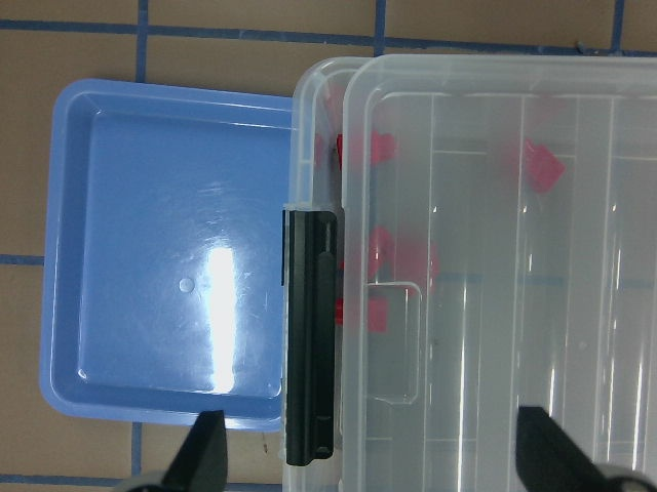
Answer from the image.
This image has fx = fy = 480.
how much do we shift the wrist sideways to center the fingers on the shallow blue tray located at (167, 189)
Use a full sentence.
The TCP must translate sideways to align with the shallow blue tray, by 182 millimeters to the left.
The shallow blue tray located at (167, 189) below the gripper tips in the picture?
No.
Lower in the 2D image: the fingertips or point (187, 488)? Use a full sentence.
Point (187, 488) is lower in the 2D image.
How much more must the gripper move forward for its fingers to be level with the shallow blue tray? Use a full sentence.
The along-axis distance from the fingertips to the shallow blue tray works out to 337 millimeters.
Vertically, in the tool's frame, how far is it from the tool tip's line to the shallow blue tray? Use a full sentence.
Viewed through the wrist-mounted camera, the shallow blue tray is displaced vertically from the gripper's boresight by 80 millimeters up.
